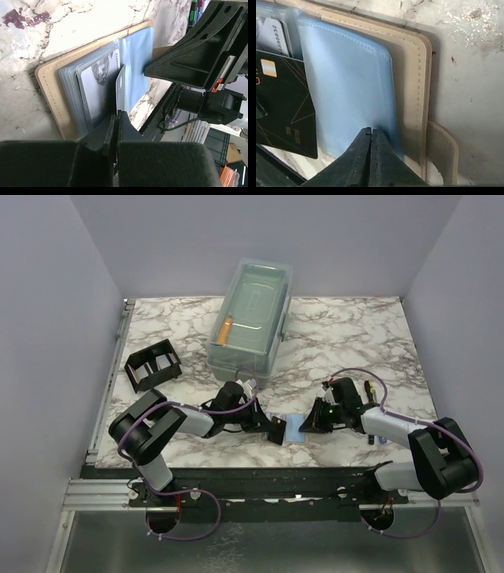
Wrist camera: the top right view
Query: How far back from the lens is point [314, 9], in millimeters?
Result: about 142 millimeters
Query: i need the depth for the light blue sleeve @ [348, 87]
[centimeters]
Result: about 14.5 centimeters
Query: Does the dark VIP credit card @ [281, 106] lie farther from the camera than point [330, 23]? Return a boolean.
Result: true
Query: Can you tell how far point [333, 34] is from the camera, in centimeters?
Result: about 13.3 centimeters
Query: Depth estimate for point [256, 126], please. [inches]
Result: about 8.1 inches
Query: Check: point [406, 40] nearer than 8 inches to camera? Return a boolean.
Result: true
